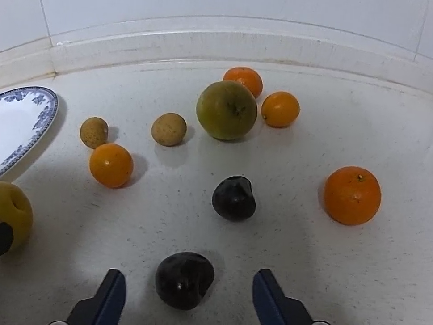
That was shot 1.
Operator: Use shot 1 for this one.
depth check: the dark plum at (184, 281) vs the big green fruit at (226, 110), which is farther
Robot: The big green fruit
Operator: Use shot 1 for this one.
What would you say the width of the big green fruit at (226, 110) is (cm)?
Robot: 4.8 centimetres
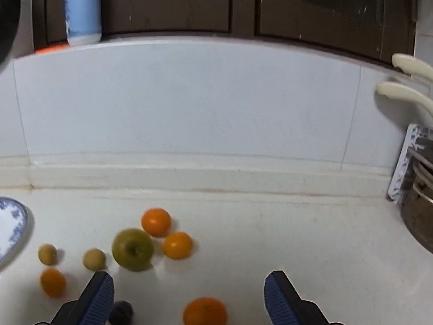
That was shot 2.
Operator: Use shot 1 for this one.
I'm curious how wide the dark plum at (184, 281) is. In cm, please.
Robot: 2.8 centimetres
